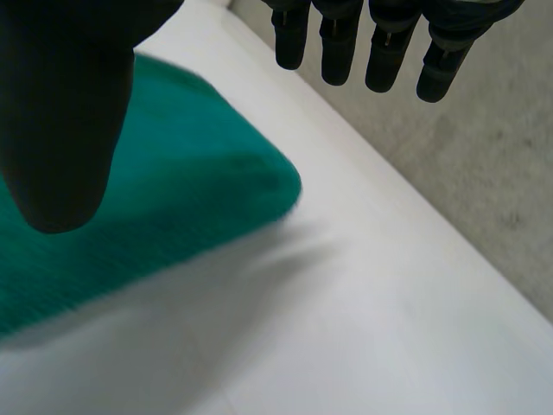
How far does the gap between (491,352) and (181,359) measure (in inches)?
12.32

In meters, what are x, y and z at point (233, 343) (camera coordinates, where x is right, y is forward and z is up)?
(-0.021, 0.181, -0.074)

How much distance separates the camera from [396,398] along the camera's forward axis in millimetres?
214

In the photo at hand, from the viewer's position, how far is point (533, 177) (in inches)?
20.20

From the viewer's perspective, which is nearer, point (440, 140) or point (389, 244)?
point (389, 244)

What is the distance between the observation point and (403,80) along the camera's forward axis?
617mm

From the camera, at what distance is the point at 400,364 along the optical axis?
0.784 feet

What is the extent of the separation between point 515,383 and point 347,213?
0.218 m

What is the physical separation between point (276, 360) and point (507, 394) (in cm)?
23.8

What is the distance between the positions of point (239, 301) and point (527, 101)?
550 millimetres

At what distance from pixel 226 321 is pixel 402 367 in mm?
136

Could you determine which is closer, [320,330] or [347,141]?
[320,330]

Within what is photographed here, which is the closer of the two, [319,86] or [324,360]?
[324,360]

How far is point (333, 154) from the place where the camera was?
0.483 m

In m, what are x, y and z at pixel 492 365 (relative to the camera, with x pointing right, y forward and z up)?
(0.203, 0.312, -0.148)

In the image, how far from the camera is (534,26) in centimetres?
49.5

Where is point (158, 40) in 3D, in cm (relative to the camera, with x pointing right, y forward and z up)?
(-14.4, 42.3, 20.6)

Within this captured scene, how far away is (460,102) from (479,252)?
25.2 centimetres

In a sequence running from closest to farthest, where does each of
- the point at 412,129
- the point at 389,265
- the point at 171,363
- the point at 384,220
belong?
the point at 171,363
the point at 389,265
the point at 384,220
the point at 412,129

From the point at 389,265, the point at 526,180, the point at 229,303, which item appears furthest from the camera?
the point at 526,180

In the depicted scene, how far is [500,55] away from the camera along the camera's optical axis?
1.718ft

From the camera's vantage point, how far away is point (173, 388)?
0.497 feet

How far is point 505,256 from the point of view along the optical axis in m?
0.545
